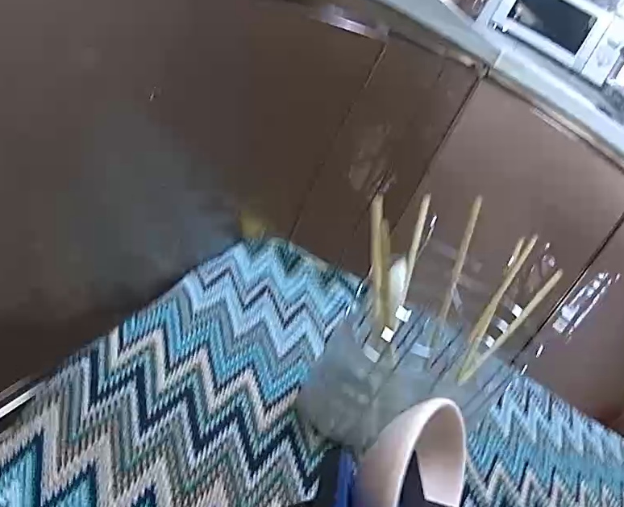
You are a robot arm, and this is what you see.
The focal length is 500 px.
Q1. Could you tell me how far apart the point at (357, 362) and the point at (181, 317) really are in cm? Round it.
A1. 16 cm

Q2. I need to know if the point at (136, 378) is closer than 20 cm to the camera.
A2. No

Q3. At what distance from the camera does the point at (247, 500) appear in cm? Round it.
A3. 29 cm

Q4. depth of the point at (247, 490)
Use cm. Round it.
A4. 30 cm

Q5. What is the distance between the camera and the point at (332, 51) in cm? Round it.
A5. 46 cm

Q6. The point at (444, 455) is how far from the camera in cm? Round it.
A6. 12 cm

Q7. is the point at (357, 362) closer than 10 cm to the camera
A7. No

